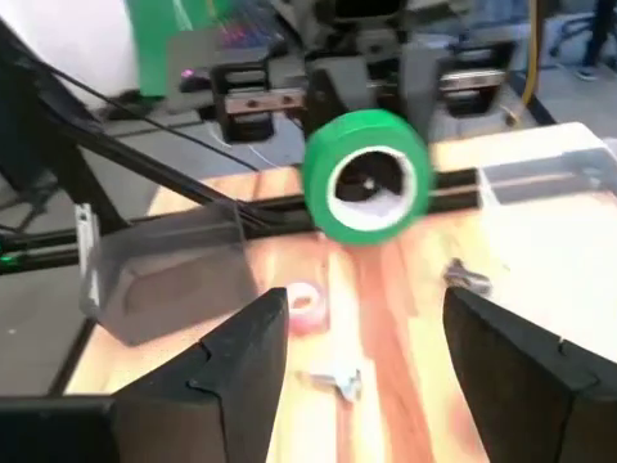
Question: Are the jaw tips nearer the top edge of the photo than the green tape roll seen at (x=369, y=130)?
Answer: No.

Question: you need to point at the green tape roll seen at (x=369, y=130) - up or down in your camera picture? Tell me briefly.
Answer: Up, in the image.

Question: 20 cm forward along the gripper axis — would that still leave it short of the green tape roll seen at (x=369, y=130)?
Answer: no

